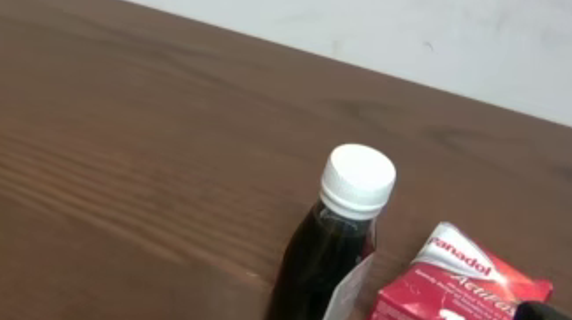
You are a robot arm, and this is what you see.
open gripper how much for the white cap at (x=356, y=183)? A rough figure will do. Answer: 29 mm
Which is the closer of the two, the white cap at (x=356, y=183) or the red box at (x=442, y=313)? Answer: The white cap
